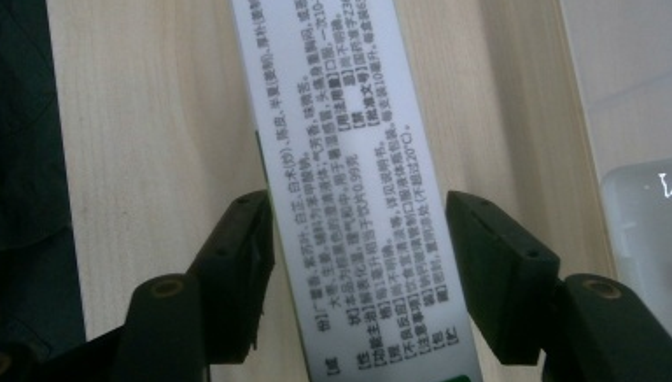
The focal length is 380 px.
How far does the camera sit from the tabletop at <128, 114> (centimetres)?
15.1 centimetres, roughly.
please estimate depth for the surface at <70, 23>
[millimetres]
Its depth is about 151 millimetres.
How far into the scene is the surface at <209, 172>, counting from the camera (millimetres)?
Approximately 153 millimetres.
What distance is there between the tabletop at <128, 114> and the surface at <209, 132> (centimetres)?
My estimate is 3.4 centimetres.
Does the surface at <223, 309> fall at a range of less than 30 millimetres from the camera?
No.
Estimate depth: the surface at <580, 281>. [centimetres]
6.8 centimetres, roughly.
